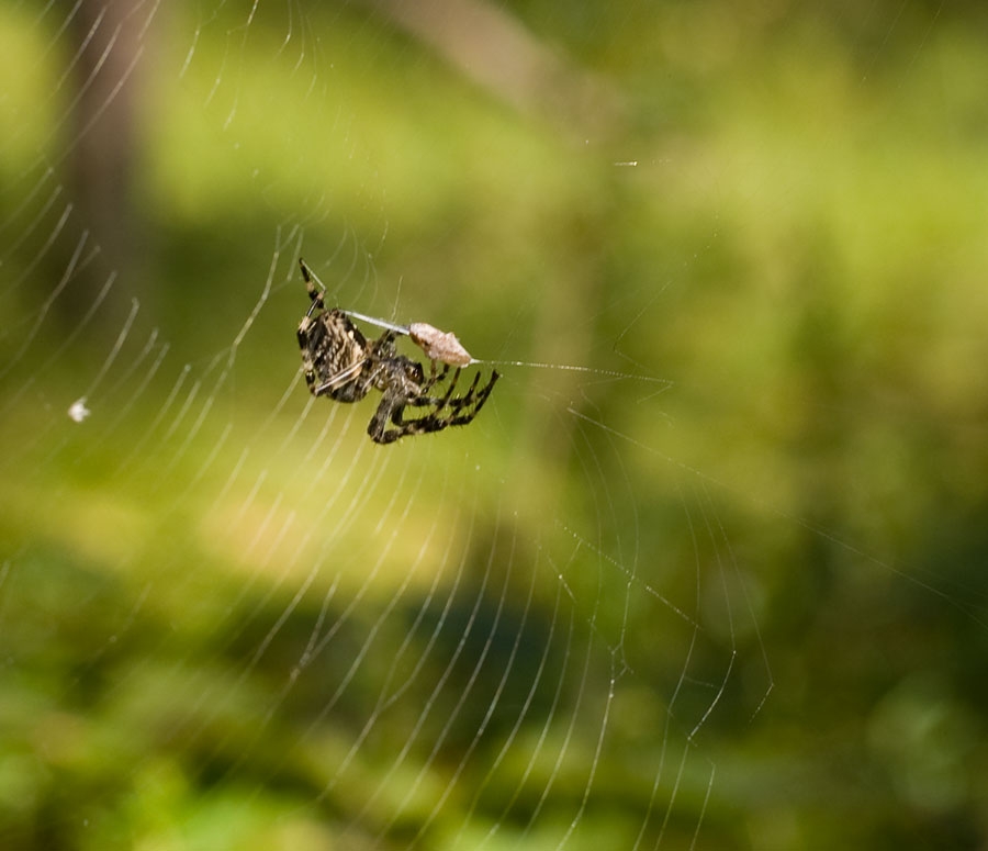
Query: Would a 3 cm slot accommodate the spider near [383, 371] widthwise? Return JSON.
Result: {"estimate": true}
